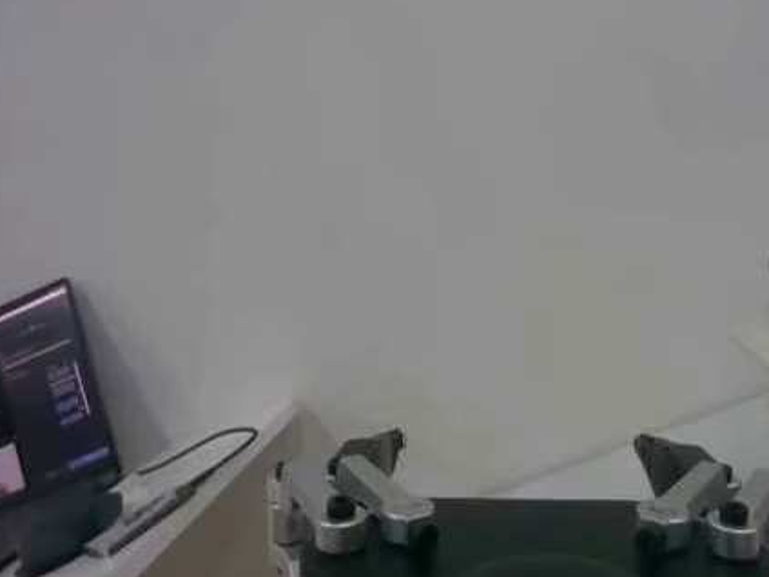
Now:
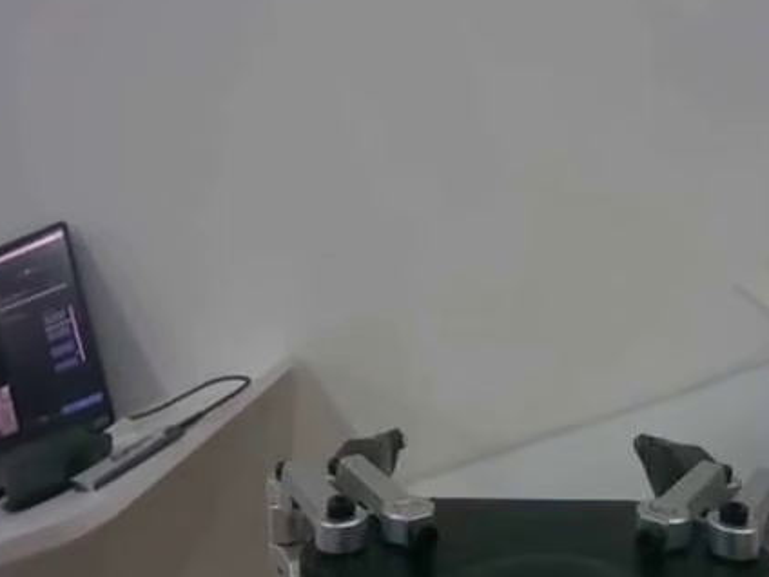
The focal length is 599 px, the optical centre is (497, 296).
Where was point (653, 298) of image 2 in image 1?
[651, 332]
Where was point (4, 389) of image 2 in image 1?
[10, 446]
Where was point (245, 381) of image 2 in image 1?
[253, 433]
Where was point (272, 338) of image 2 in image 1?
[276, 385]
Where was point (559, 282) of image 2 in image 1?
[558, 320]
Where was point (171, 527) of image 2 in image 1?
[179, 576]
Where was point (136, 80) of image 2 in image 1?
[135, 138]
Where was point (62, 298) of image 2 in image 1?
[66, 353]
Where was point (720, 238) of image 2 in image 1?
[714, 272]
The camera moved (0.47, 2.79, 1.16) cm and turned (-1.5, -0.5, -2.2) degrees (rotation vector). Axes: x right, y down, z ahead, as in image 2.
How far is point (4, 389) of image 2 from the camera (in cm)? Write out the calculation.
Same point in image 1: (10, 446)
Lens distortion: too large to triangulate
Estimated depth ~ 70.9 cm
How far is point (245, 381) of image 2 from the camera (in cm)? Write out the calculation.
Same point in image 1: (253, 433)
Lens distortion: small
Without the rotation = (253, 433) rotated by (1.5, 0.5, 2.2) degrees = (256, 407)
Disparity in y = 407 - 381 = 26 px
Pixels from centre = 407 - 296 = 111 px
Depth = (focal length * move down - pixels from centre * move ahead) / disparity = (599 * 2.79 - 111 * 1.16) / 26 = (1671.21 - 128.76) / 26 = 1542.45 / 26 = 59.3 cm
